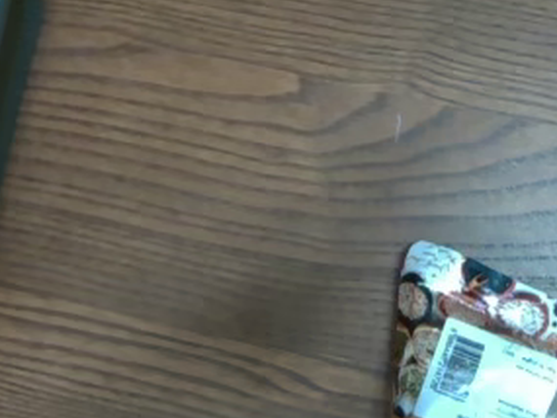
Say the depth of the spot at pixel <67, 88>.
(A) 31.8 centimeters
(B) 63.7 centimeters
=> A
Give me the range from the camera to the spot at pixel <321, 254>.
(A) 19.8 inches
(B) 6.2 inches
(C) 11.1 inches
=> C
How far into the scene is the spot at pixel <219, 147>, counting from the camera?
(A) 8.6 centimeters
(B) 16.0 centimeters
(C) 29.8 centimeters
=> C
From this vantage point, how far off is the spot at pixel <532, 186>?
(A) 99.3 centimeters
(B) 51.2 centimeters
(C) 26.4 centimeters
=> C
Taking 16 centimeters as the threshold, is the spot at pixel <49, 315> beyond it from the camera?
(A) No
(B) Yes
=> B
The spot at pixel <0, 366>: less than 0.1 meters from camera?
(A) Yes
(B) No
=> B
